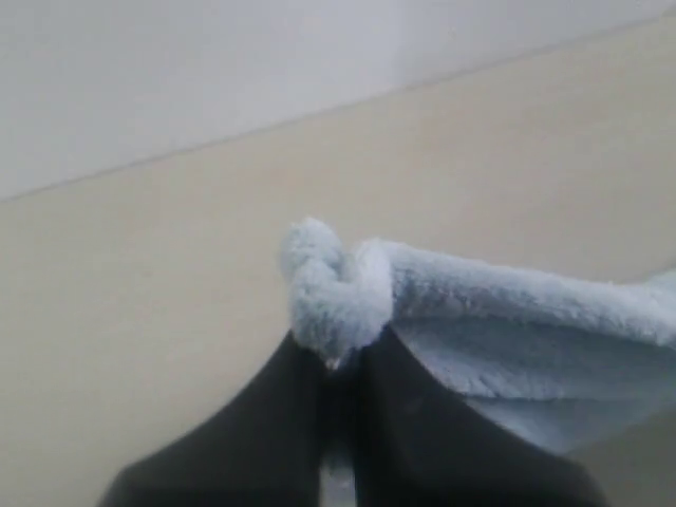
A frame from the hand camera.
Input: How far back from the lens is the spot at pixel (198, 190)? A rough figure will do. Don't use digits.
Output: Fifty-eight centimetres
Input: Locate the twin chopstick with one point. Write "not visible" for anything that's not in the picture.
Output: not visible
Input: How much distance separates the camera from the table seen at (127, 296)? A rough figure will do. Don't use digits. Write "not visible" for anything that's not in the picture.
Output: Fifty-two centimetres
